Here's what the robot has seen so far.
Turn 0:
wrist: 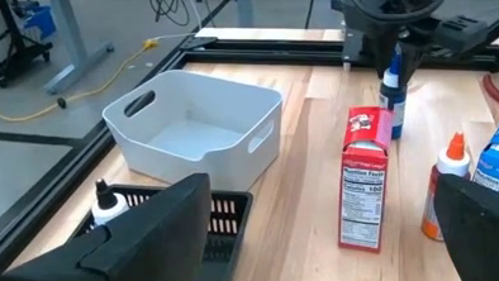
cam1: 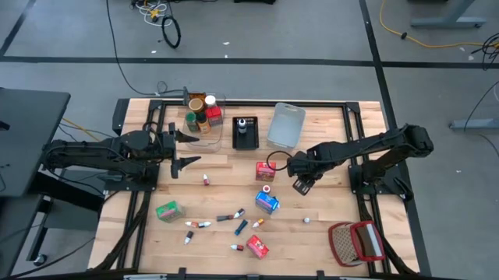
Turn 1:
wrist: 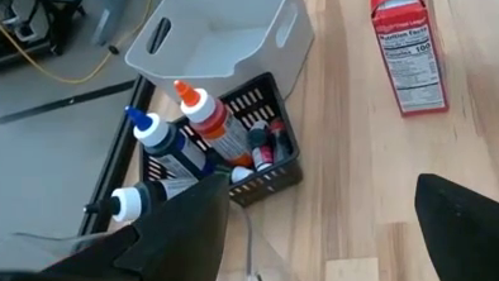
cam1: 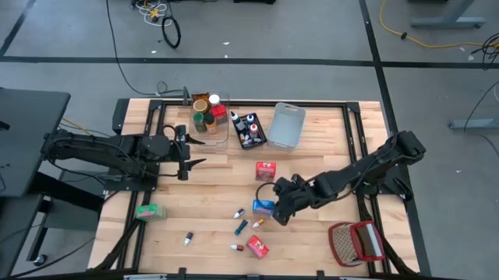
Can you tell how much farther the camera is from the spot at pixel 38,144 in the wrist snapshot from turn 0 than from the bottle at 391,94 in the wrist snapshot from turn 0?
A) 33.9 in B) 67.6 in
B
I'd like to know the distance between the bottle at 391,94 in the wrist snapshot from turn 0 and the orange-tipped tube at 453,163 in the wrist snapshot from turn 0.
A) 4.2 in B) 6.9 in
B
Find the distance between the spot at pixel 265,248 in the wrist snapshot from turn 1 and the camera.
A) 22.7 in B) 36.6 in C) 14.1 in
C
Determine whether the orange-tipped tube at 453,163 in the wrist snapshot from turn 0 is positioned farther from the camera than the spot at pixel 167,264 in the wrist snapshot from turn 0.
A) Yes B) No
A
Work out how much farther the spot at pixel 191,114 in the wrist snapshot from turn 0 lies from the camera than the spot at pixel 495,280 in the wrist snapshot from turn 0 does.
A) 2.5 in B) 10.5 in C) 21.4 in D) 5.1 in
C
